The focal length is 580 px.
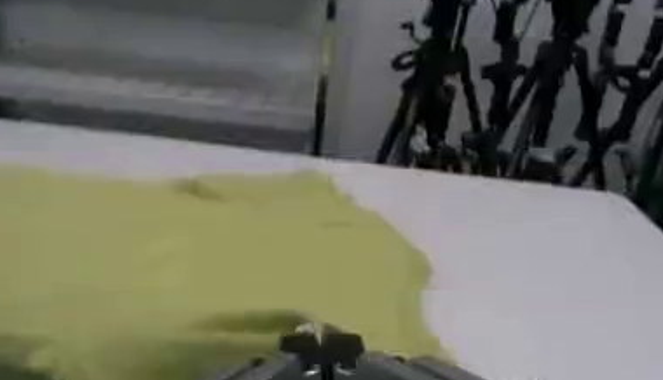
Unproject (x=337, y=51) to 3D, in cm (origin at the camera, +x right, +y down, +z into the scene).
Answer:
(1.4, -38.6, 165.1)

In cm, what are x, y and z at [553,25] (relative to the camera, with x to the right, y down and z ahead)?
(48.7, -36.0, 130.9)

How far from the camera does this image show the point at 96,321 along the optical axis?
0.386 metres

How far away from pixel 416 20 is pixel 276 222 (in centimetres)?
120.7

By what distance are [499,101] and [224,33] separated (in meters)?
0.724

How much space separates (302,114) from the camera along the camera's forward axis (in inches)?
46.63

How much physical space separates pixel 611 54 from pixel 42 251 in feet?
4.321

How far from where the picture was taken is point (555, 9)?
1296 millimetres

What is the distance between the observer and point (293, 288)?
0.468 m

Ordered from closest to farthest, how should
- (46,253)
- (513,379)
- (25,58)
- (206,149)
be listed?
(513,379)
(46,253)
(206,149)
(25,58)

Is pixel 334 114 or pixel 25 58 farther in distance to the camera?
pixel 334 114

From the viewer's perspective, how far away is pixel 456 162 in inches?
50.46

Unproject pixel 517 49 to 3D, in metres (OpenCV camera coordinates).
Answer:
(0.390, -0.294, 1.255)

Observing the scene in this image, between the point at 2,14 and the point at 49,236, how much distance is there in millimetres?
1323

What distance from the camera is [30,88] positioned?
3.994 ft

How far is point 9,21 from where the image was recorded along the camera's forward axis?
5.068 feet

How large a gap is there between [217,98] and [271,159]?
0.550 meters

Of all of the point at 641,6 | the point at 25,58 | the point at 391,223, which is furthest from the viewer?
the point at 641,6

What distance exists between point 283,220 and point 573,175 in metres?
1.132

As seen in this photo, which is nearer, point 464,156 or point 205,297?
point 205,297

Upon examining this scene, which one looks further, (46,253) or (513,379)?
(46,253)

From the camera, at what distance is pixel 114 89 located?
49.05 inches

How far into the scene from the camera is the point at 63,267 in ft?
1.491
